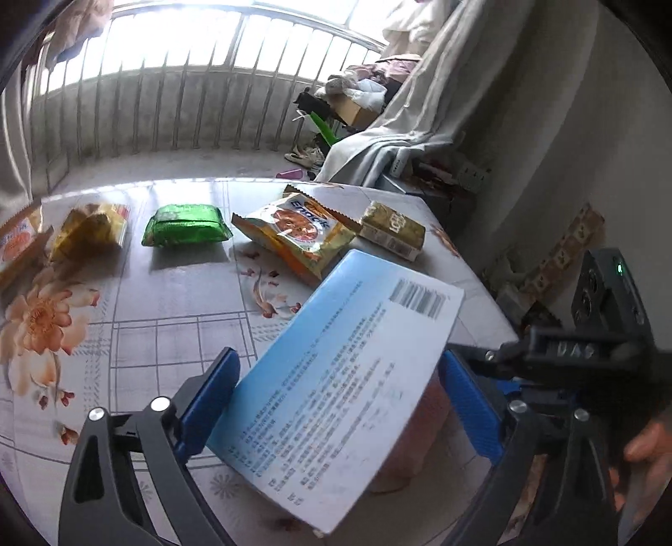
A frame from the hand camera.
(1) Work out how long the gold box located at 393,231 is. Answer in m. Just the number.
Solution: 0.075
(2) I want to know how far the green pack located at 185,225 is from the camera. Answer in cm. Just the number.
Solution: 18.1
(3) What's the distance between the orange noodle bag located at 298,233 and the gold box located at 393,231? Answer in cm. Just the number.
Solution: 10.9
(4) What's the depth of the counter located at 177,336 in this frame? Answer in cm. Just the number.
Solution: 14.2
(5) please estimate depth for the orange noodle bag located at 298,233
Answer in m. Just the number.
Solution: 0.220
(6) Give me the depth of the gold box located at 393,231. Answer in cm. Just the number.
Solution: 27.3
